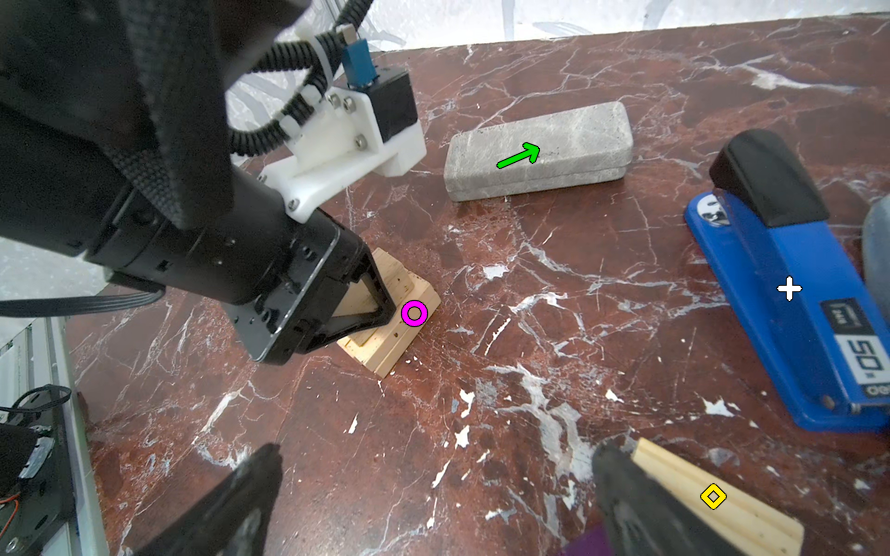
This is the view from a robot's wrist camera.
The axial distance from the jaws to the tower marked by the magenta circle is 15 cm.
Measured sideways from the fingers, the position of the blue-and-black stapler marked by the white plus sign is 18 cm right.
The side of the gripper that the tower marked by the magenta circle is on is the left.
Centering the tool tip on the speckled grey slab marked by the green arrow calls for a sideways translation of 10 cm right.
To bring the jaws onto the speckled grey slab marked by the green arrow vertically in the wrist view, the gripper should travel 6 cm up.
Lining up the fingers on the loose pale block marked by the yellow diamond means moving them 13 cm right and 6 cm down.
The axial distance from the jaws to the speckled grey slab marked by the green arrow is 23 cm.
